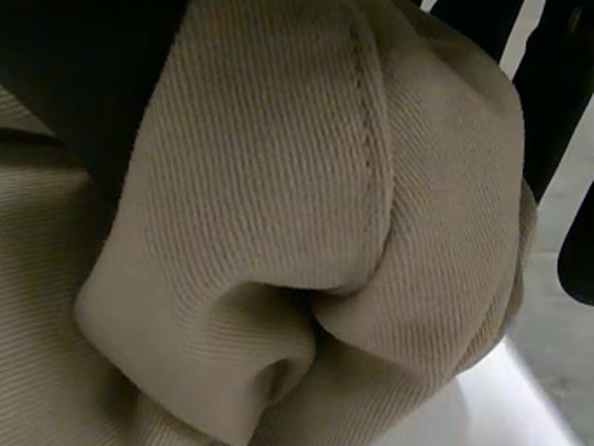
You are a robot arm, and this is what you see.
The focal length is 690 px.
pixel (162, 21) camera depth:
7.1 centimetres
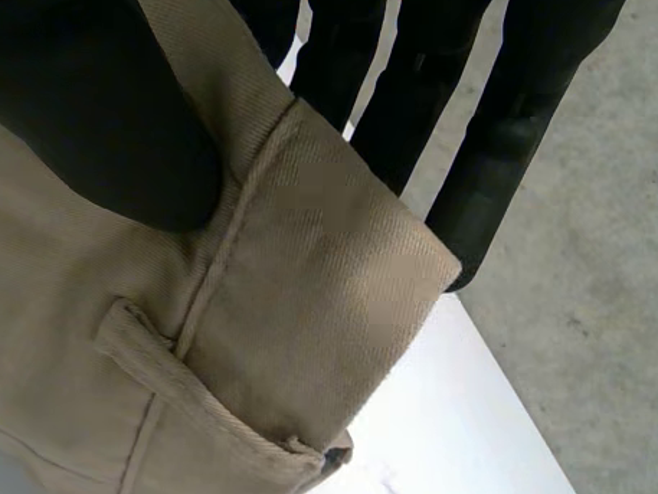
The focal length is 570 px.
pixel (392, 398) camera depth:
48.5 centimetres
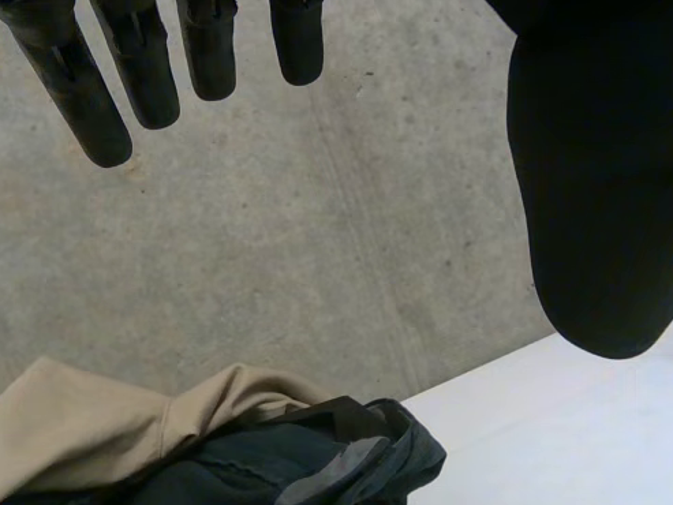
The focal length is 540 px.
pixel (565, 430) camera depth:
52.2 centimetres
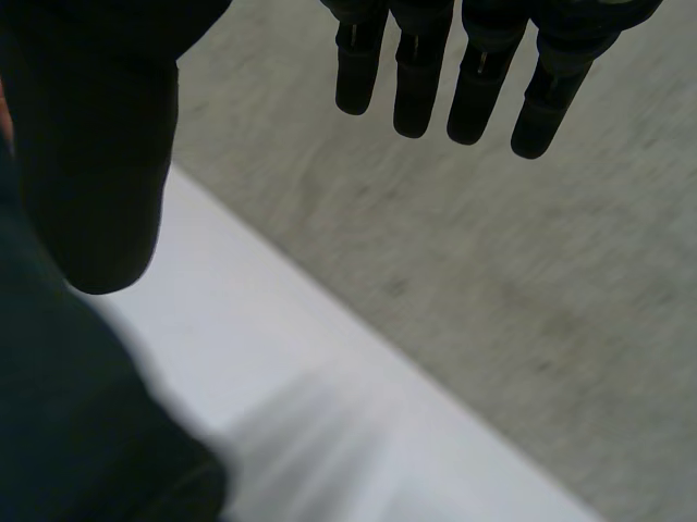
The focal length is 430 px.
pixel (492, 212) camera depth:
51.7 centimetres
